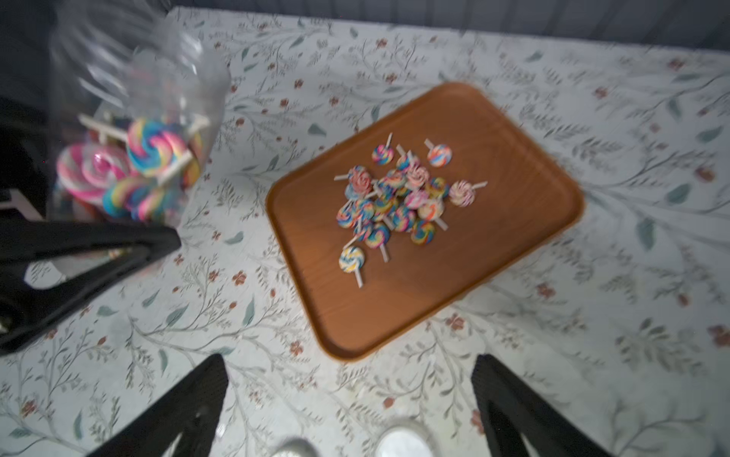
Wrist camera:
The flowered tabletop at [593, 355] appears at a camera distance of 220mm.
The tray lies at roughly 256mm from the camera.
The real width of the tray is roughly 306mm.
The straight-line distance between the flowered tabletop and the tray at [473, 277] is 109mm.
